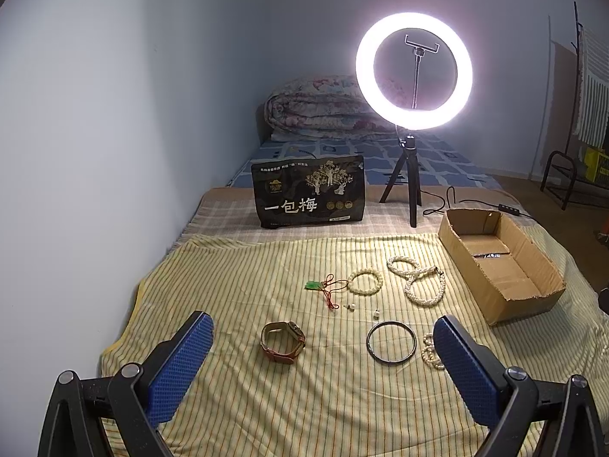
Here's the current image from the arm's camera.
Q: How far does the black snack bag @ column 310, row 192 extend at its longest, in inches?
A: about 9.2 in
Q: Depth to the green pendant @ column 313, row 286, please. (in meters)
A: about 0.429 m
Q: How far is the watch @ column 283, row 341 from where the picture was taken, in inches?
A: about 13.5 in
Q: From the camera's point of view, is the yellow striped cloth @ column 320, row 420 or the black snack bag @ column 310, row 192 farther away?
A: the black snack bag
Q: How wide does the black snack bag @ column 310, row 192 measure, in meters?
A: about 0.143 m
